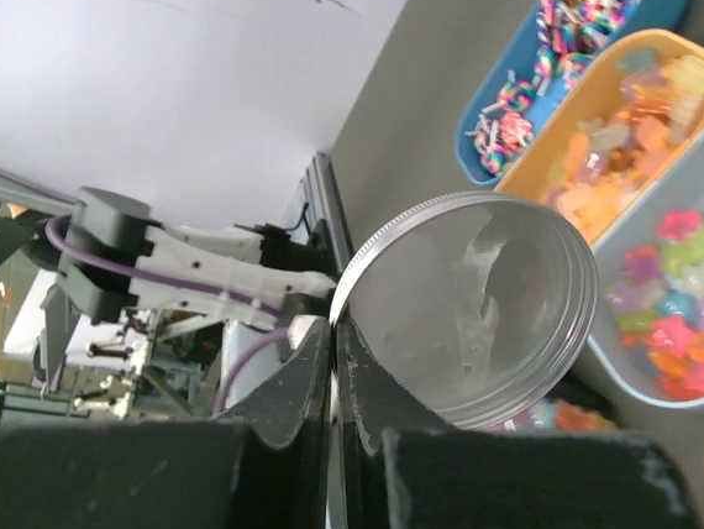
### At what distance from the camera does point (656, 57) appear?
It's roughly 0.294 m from the lens.

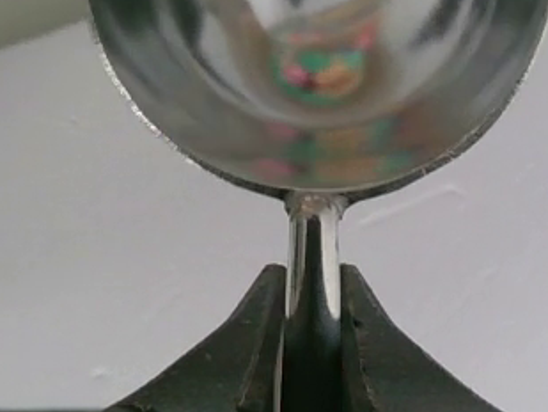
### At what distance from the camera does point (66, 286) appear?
It's roughly 0.392 m from the lens.

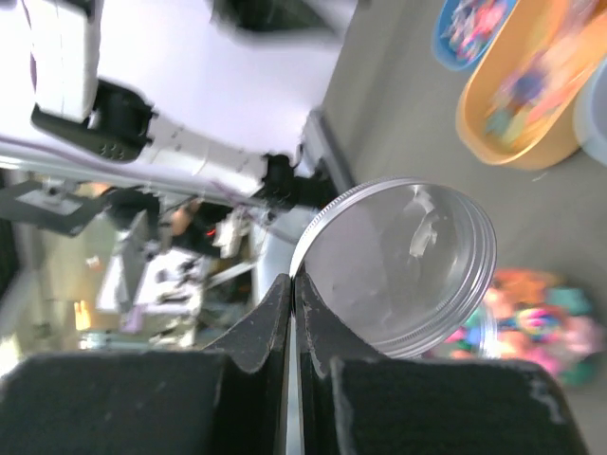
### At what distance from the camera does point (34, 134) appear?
It's roughly 0.867 m from the lens.

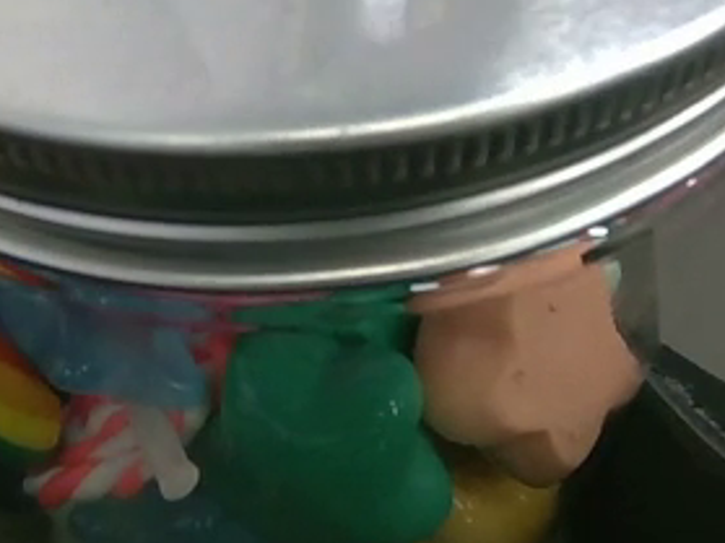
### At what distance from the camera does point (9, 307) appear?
It's roughly 0.077 m from the lens.

